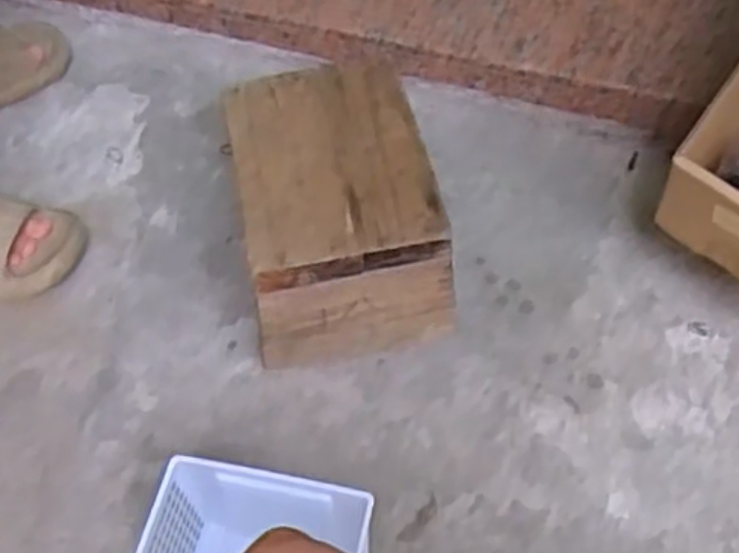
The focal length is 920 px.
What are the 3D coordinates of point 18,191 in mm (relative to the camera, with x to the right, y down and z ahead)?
(-386, -94, 1005)

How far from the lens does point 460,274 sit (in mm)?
903

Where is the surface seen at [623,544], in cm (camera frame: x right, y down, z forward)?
(20.9, 22.1, 75.7)

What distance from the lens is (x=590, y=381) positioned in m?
0.842

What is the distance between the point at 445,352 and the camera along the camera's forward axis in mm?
859

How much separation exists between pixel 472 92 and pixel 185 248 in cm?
36.3

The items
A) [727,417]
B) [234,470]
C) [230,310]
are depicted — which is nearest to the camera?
[234,470]

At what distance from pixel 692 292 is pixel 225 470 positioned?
47.4 cm

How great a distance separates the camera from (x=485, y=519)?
2.545ft

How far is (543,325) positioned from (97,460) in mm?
432

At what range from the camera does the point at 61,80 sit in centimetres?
109.0

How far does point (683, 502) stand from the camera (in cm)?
77.2

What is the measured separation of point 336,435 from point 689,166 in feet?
1.259

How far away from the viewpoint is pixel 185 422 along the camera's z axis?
33.07 inches

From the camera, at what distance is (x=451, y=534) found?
76.8 cm

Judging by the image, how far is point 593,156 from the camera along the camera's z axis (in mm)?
985

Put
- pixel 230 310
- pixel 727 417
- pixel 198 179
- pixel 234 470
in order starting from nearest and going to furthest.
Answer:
pixel 234 470
pixel 727 417
pixel 230 310
pixel 198 179

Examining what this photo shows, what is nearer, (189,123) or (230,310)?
(230,310)

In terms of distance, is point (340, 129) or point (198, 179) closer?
point (340, 129)

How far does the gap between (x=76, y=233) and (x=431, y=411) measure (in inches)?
16.33

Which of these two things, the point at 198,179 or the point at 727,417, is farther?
the point at 198,179

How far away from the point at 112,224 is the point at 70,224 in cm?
4.7

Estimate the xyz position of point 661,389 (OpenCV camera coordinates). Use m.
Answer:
(0.263, 0.101, 0.833)
